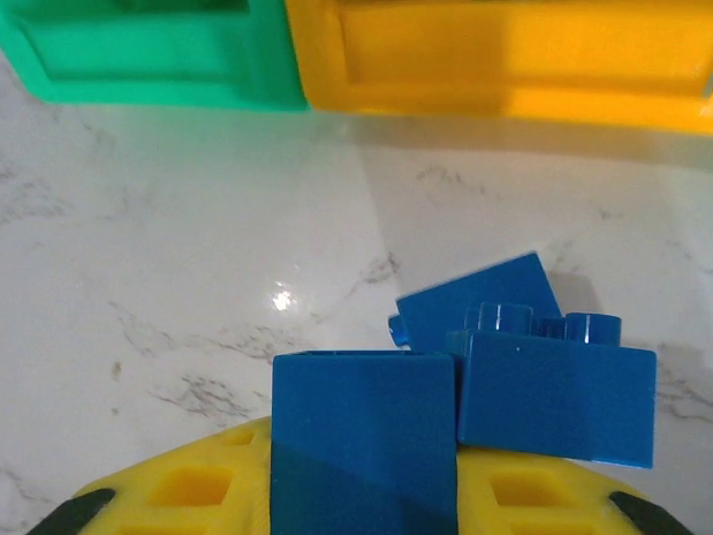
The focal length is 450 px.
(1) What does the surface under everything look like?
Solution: White with grey marble-like veins
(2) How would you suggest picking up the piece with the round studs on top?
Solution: Grip it by its flat sides.
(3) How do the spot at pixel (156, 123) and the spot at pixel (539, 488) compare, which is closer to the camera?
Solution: The spot at pixel (539, 488)
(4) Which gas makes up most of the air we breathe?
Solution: Nitrogen
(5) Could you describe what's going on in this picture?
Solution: A yellow gripper is at the bottom of the view with a blue block between its fingers, and more blue blocks lie just to the right. Along the top edge are parts of a green plastic container and an orange-yellow one. Everything is on a pale, shiny surface with grey veins.
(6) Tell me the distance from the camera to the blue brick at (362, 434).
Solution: 2.8 in
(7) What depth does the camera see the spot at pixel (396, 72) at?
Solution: 4.9 in
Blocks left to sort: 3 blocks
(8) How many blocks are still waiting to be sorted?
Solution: 3 blocks
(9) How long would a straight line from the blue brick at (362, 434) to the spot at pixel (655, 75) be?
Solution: 4.1 in
